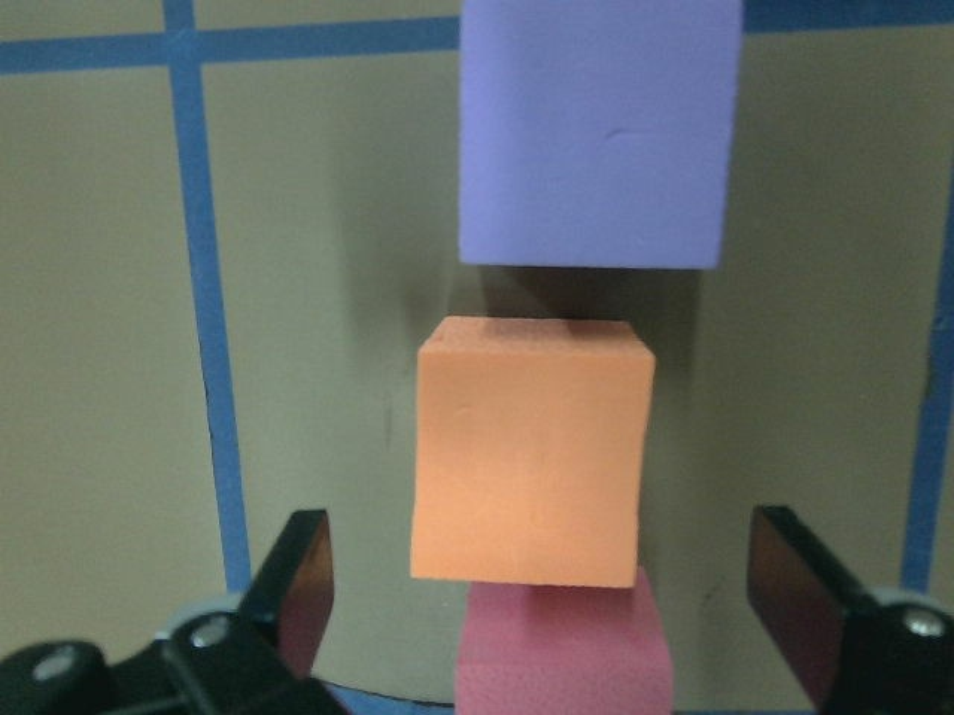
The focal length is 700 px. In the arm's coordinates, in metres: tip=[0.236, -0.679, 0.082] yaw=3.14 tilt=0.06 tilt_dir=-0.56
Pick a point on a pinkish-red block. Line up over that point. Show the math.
Pinkish-red block: pixel (544, 648)
Where the gripper would land: (539, 494)
Gap right in the picture: about 0.001 m
Gap up in the picture: about -0.051 m
Picture right, in the arm's axes = (cos(yaw), sin(yaw)) = (cos(3.14), sin(3.14)) = (-1.000, 0.002)
Picture up, in the arm's axes = (-sin(yaw), cos(yaw)) = (-0.002, -1.000)
Move = gap right * picture right + gap up * picture up = 0.001 * (-1.000, 0.002) + (-0.051) * (-0.002, -1.000) = (-0.001, 0.051) m
Goal = tip + move = (0.236, -0.679) + (-0.001, 0.051) = (0.235, -0.628) m
Distance to move = sqrt((-0.001)^2 + 0.051^2) = 0.051 m
Lined up before moving (within 0.02 m)? 0.051 >= 0.02, so no
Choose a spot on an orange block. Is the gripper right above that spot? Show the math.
Orange block: pixel (534, 405)
Where the gripper would land: (539, 494)
Gap right in the picture: about -0.001 m
Gap up in the picture: about 0.023 m
Picture right, in the arm's axes = (cos(yaw), sin(yaw)) = (cos(3.14), sin(3.14)) = (-1.000, 0.002)
Picture up, in the arm's axes = (-sin(yaw), cos(yaw)) = (-0.002, -1.000)
Move = gap right * picture right + gap up * picture up = -0.001 * (-1.000, 0.002) + 0.023 * (-0.002, -1.000) = (0.001, -0.023) m
Goal = tip + move = (0.236, -0.679) + (0.001, -0.023) = (0.237, -0.702) m
Distance to move = sqrt(0.001^2 + (-0.023)^2) = 0.023 m
Lined up (within 0.02 m)? 0.023 >= 0.02, so no
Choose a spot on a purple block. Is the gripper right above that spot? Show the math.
Purple block: pixel (598, 105)
Where the gripper would land: (539, 494)
Gap right in the picture: about 0.014 m
Gap up in the picture: about 0.093 m
Picture right, in the arm's axes = (cos(yaw), sin(yaw)) = (cos(3.14), sin(3.14)) = (-1.000, 0.002)
Picture up, in the arm's axes = (-sin(yaw), cos(yaw)) = (-0.002, -1.000)
Move = gap right * picture right + gap up * picture up = 0.014 * (-1.000, 0.002) + 0.093 * (-0.002, -1.000) = (-0.014, -0.093) m
Goal = tip + move = (0.236, -0.679) + (-0.014, -0.093) = (0.222, -0.772) m
Distance to move = sqrt((-0.014)^2 + (-0.093)^2) = 0.094 m
Lined up (within 0.02 m)? 0.094 >= 0.02, so no
